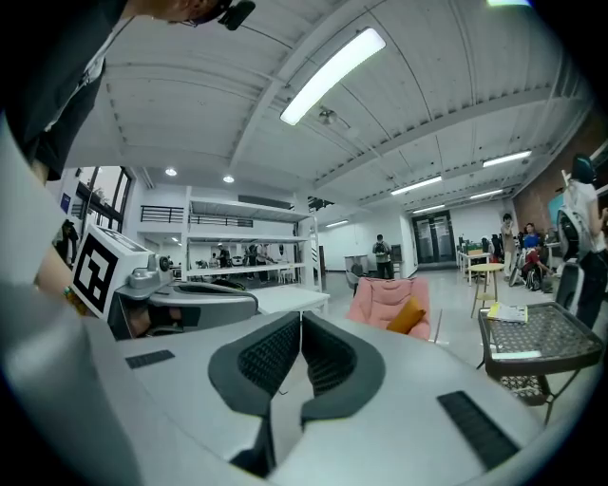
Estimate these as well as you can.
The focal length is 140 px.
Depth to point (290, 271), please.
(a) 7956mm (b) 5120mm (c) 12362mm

b

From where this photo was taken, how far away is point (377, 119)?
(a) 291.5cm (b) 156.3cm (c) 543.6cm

b

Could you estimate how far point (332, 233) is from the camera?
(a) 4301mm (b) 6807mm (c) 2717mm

b

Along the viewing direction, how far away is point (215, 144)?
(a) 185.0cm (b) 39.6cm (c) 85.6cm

a

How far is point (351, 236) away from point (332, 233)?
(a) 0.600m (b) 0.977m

b

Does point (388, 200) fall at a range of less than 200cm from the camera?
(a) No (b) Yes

a

